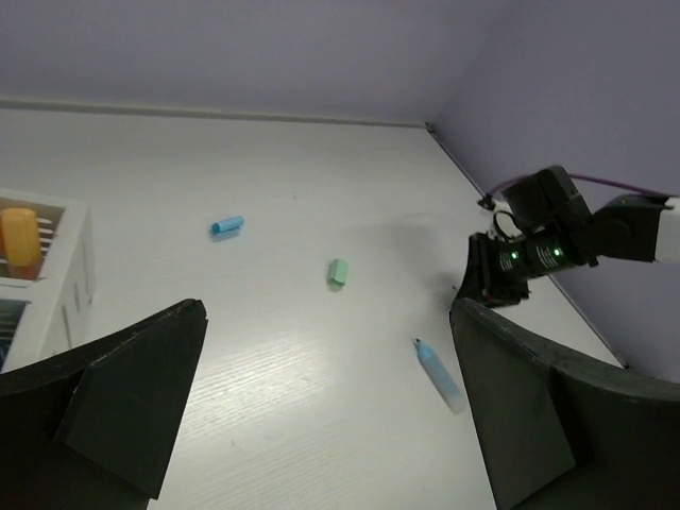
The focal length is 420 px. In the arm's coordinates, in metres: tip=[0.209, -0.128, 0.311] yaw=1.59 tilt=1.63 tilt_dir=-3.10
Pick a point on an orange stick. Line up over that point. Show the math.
Orange stick: pixel (19, 236)
Where the gripper would land: (201, 501)
Gap right in the image ≈ -0.190 m
Gap up in the image ≈ 0.146 m
Image right, in the arm's axes = (cos(yaw), sin(yaw)) = (cos(1.59), sin(1.59)) = (-0.019, 1.000)
Image up, in the arm's axes = (-sin(yaw), cos(yaw)) = (-1.000, -0.019)
Move = gap right · image right + gap up · image up = -0.190 · (-0.019, 1.000) + 0.146 · (-1.000, -0.019) = (-0.142, -0.193) m
New position = tip + move = (0.209, -0.128) + (-0.142, -0.193) = (0.067, -0.321) m
Distance to move = √((-0.142)² + (-0.193)²) = 0.240 m
Lined up before moving (within 0.02 m)? 0.240 ≥ 0.02, so no
